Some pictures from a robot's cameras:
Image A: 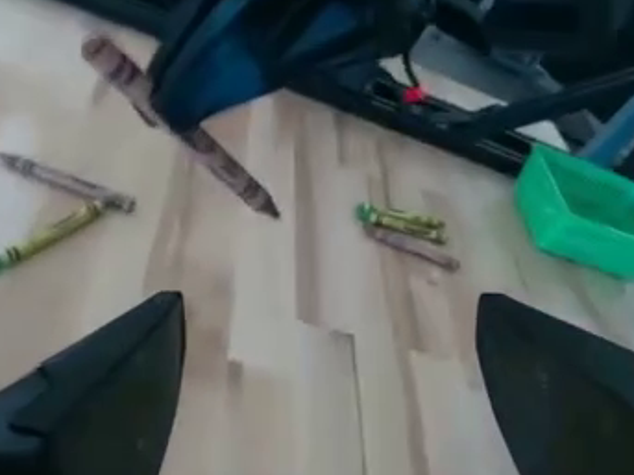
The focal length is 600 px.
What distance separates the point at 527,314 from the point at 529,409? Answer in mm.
15 mm
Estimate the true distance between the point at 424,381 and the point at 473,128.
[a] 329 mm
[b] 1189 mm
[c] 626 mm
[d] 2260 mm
a
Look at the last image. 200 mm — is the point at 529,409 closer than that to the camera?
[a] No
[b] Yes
b
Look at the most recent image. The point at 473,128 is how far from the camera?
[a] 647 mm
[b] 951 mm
a
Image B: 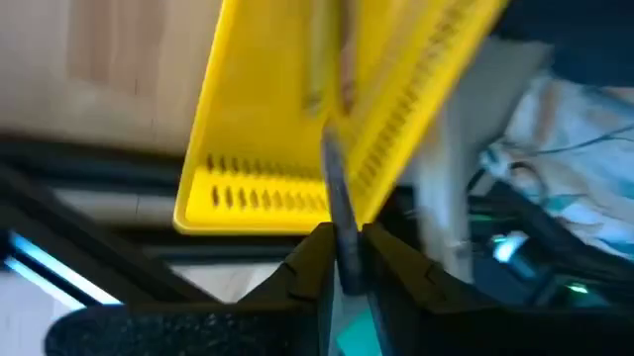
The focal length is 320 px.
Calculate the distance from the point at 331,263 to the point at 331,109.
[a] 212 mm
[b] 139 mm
b
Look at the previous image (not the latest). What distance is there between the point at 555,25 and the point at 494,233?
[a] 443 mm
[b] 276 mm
a
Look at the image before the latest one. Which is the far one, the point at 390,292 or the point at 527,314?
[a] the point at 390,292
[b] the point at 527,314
a
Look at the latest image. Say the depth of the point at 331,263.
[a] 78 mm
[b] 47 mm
a
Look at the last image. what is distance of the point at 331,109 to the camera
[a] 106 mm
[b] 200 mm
b
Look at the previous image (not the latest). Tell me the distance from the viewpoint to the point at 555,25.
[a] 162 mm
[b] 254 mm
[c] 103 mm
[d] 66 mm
a
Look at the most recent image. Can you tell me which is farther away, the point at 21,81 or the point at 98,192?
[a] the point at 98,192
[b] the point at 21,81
a
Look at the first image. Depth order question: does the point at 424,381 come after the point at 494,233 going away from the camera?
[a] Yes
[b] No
b
